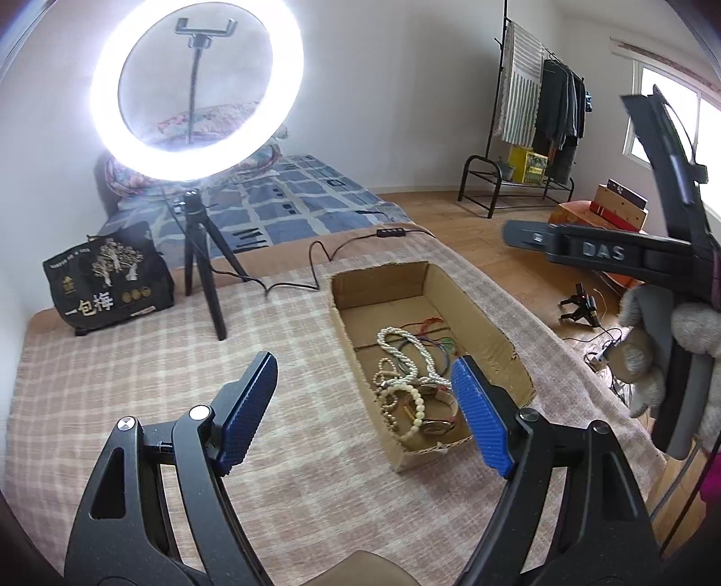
d(the spot at pixel (139, 206), the spot at pixel (230, 145)) (inches) ... 33.9
distance camera to the spot at pixel (396, 391) (inches) ... 11.6
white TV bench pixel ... not in view
more distant of the shallow cardboard box / the spot at pixel (565, 132) ... spot at pixel (565, 132)
